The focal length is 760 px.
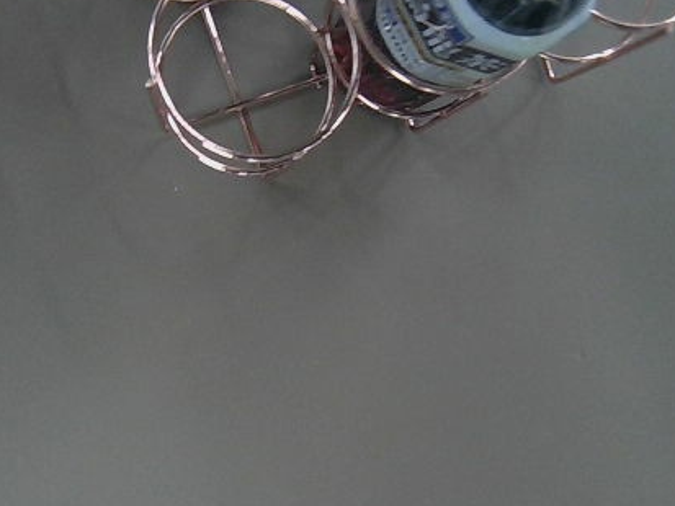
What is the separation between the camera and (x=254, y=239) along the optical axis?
0.439m

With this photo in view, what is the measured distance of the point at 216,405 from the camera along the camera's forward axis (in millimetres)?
431

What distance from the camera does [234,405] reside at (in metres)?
0.433

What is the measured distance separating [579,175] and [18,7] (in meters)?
0.340

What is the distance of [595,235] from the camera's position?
1.563 feet

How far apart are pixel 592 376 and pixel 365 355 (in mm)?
142

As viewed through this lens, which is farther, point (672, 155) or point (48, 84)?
point (672, 155)

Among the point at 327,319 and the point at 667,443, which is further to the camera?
the point at 667,443

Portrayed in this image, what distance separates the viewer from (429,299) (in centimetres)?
45.6

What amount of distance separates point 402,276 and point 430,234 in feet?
0.099

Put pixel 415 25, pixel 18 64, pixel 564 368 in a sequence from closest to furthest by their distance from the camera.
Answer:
pixel 415 25 → pixel 18 64 → pixel 564 368

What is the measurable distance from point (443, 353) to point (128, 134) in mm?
223

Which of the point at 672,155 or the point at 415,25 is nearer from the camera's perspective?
the point at 415,25

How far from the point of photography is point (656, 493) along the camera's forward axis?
1.565ft

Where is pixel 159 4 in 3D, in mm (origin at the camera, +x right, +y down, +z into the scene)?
(-98, -136, 420)

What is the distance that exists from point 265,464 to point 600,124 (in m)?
0.287

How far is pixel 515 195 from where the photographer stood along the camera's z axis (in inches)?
18.45

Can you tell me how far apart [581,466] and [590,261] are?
125mm

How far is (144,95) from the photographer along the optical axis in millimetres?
431

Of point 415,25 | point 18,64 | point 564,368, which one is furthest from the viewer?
point 564,368

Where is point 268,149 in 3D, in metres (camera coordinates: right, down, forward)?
(-0.040, -0.060, 0.443)

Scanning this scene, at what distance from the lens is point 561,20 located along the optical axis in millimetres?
312

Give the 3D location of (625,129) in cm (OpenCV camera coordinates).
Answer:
(17.4, -7.4, 48.2)
